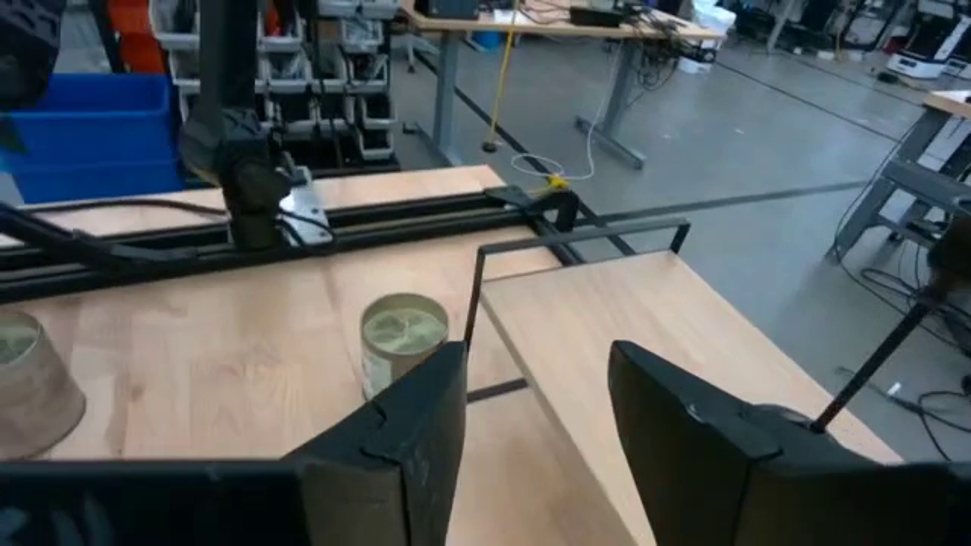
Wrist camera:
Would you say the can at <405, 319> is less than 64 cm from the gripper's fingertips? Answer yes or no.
Yes.
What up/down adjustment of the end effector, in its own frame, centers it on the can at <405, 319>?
12.9 cm down.
